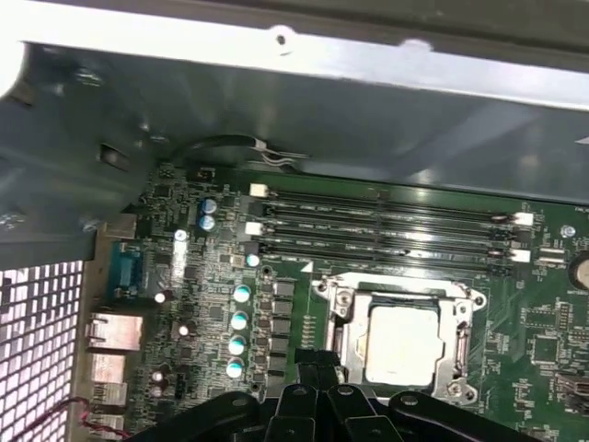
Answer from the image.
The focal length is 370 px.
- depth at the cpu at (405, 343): 206 mm
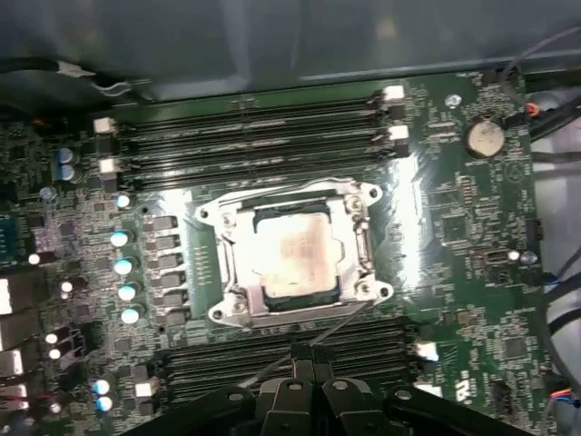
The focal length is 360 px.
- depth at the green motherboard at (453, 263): 208 mm
